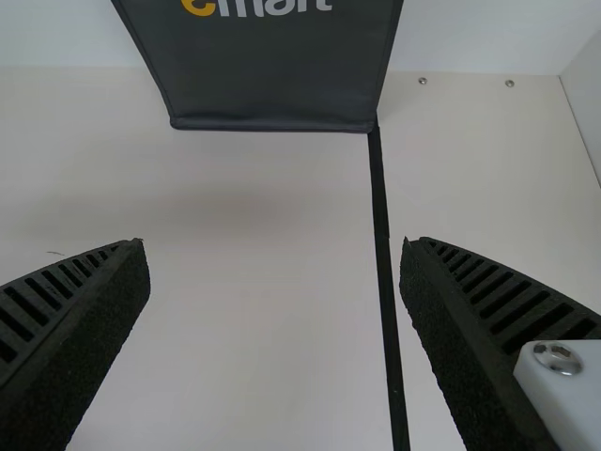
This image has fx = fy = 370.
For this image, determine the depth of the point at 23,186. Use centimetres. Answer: 48.5 centimetres
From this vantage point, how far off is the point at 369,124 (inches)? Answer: 20.5 inches
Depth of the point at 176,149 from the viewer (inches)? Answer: 20.3 inches
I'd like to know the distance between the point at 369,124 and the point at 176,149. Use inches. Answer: 10.8 inches
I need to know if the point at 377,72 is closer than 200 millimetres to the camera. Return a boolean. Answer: False
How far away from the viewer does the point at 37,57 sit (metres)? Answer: 0.563 metres
